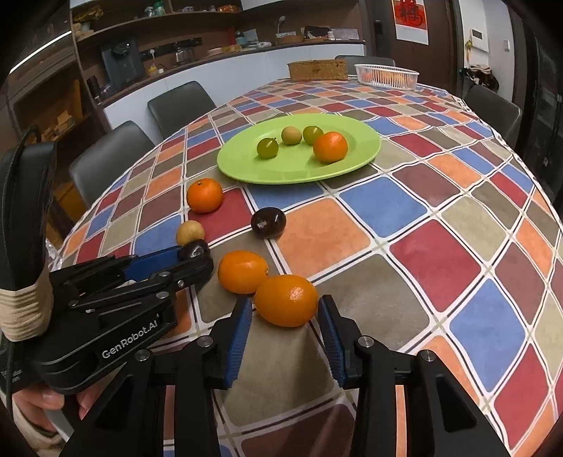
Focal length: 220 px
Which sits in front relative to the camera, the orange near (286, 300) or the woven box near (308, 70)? The orange
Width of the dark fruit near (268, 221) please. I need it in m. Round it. 0.03 m
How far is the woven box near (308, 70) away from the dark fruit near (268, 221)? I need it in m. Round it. 0.91 m
